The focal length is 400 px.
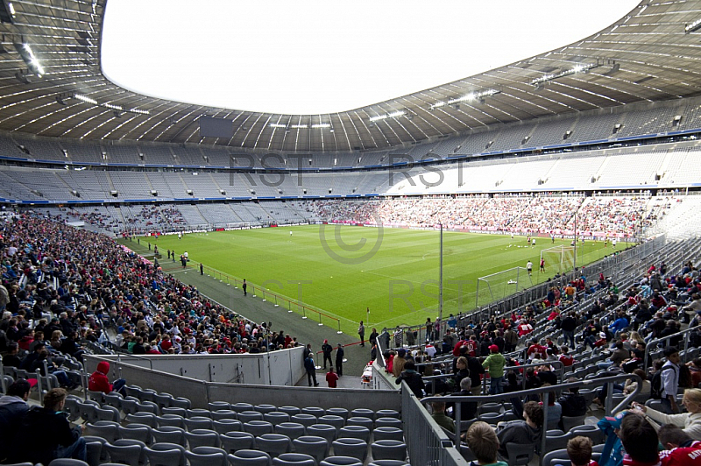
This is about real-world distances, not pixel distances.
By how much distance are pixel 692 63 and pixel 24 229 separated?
57.9 m

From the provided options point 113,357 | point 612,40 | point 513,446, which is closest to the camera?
point 513,446

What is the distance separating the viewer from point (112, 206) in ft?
200

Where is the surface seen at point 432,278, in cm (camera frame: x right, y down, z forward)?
(522, 293, 2527)

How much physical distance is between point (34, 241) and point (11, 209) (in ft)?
102

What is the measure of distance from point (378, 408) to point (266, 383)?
505cm

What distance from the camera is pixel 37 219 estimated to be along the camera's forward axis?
38.8m

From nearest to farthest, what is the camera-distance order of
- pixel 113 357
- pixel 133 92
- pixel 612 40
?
pixel 113 357 < pixel 612 40 < pixel 133 92

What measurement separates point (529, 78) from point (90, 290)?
44933 mm

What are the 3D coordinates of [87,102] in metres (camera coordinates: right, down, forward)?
(-30.13, -14.99, 45.41)

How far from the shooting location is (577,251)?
32.0 m

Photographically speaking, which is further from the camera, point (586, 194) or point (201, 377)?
point (586, 194)

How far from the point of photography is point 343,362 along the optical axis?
1417 cm

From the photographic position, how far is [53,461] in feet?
11.1

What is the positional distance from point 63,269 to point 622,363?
20.5 meters

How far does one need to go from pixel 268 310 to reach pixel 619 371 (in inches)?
649

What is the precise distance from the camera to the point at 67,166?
205 feet

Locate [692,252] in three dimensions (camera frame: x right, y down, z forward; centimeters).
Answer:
(1699, 98, 1970)

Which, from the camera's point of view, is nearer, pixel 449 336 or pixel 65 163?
pixel 449 336

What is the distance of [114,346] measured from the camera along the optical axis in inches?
415

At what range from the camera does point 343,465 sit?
13.0 ft

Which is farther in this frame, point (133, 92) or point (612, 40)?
point (133, 92)

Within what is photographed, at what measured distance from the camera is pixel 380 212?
230 ft
